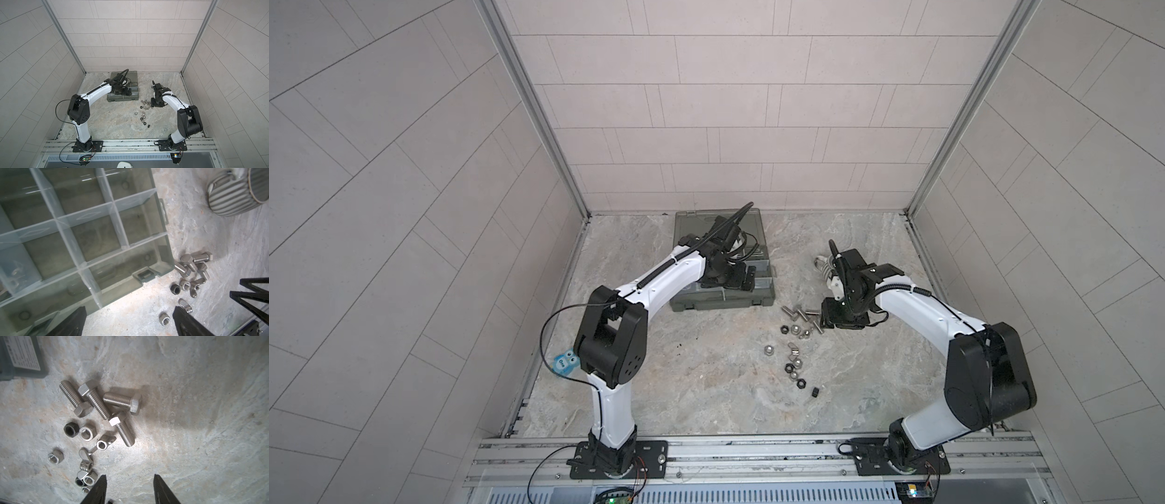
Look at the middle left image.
Question: How far must the end effector move forward until its tips are level with the containers at (93, 236)?
Answer: 112 mm

Question: The containers at (93, 236) is on the left or the right of the end effector?
Answer: left

